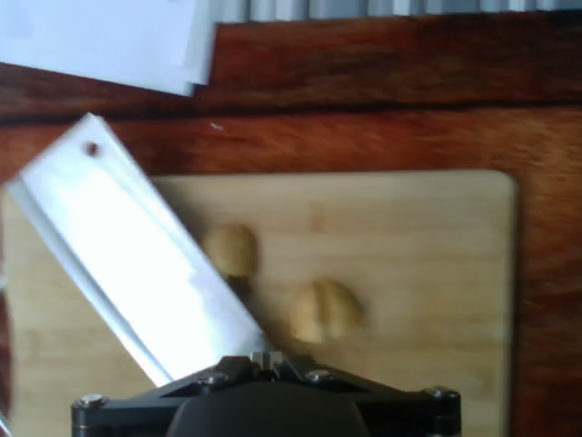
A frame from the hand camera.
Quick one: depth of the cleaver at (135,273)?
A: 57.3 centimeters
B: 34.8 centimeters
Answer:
B
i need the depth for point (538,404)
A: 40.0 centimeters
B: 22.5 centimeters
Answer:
A
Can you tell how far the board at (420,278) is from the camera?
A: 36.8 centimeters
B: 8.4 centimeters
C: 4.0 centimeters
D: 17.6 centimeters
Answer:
A
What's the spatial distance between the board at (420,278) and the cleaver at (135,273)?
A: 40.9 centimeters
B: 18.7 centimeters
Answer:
B
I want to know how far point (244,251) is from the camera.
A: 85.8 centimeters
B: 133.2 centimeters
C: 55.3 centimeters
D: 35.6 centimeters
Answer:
D
